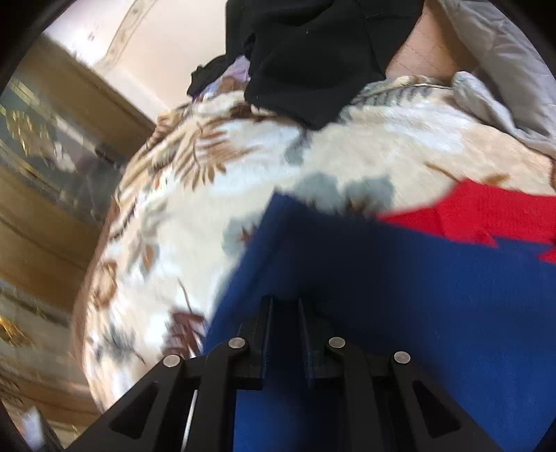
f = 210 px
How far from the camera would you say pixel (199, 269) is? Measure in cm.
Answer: Around 20.2 centimeters.
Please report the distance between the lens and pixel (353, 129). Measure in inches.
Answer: Roughly 7.1 inches from the viewpoint.
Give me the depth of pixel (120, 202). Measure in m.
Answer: It's roughly 0.450 meters from the lens.
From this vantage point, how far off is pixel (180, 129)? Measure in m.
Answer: Looks like 0.372 meters.
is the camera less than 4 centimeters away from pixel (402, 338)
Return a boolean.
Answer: False
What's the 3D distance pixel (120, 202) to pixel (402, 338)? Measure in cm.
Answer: It's about 64.2 centimeters.
